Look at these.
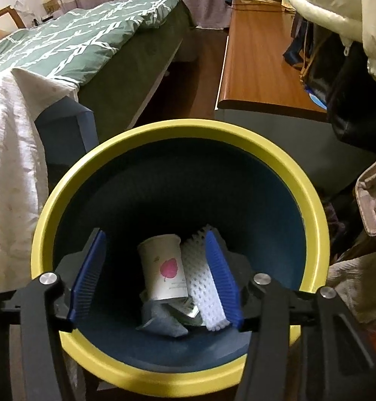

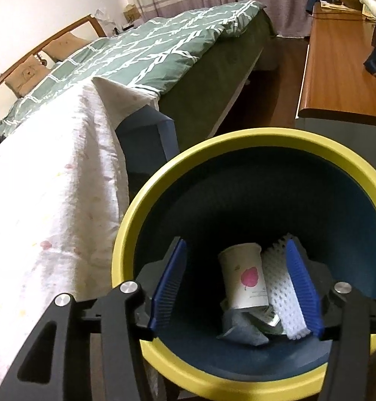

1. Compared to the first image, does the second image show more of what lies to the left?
yes
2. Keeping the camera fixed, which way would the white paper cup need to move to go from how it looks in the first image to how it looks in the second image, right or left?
right
